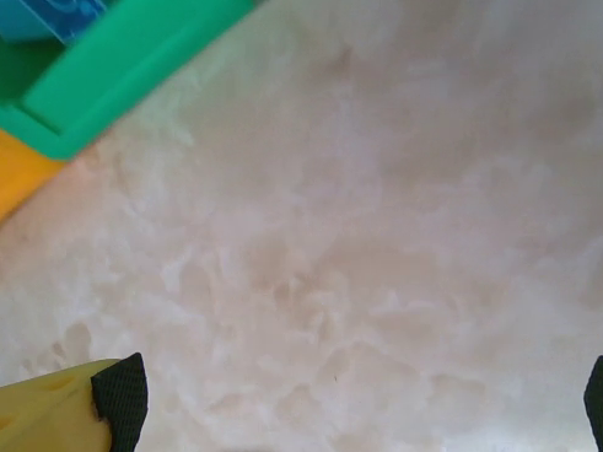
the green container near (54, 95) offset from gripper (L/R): 12 centimeters left
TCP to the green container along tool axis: 12 centimeters
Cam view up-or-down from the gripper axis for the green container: up
